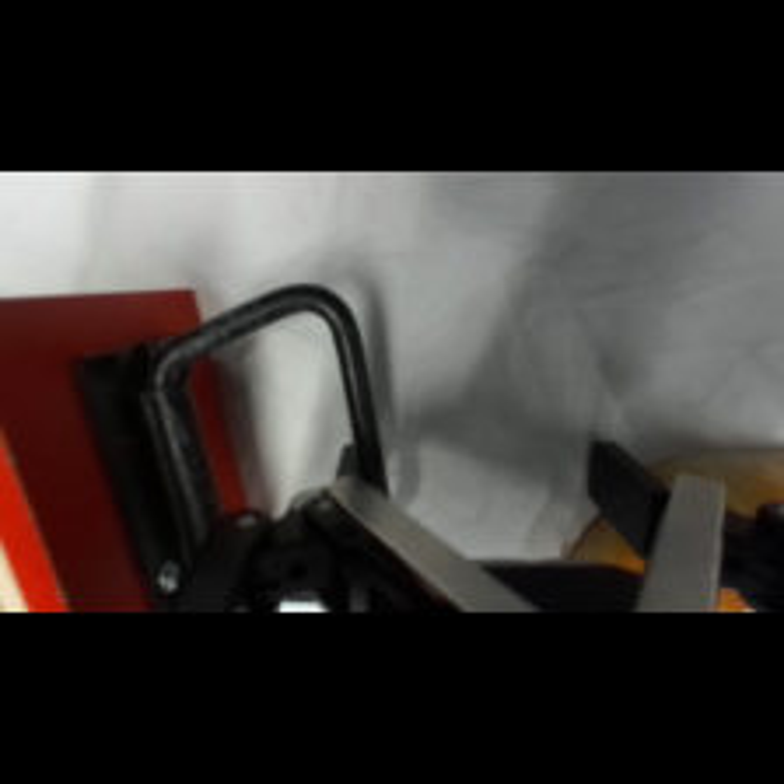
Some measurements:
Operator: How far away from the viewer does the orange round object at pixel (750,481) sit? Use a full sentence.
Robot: The camera is separated from the orange round object at pixel (750,481) by 13.5 centimetres.
